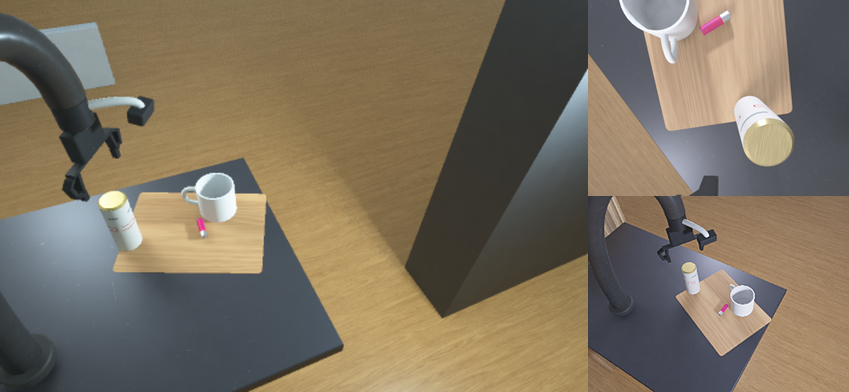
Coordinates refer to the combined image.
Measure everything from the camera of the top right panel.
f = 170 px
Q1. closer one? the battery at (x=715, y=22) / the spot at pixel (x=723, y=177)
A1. The battery at (x=715, y=22)

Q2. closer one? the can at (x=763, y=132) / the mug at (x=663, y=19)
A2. The can

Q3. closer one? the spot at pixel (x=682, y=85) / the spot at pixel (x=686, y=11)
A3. The spot at pixel (x=686, y=11)

